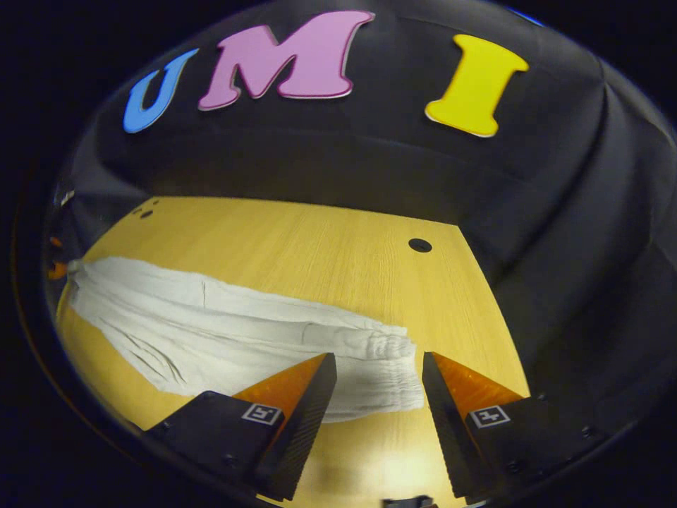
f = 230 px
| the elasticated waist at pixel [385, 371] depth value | 0.22 m |
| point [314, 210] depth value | 0.56 m |
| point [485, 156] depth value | 0.37 m |
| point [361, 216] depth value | 0.55 m |
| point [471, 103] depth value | 0.27 m |
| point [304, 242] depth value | 0.44 m |
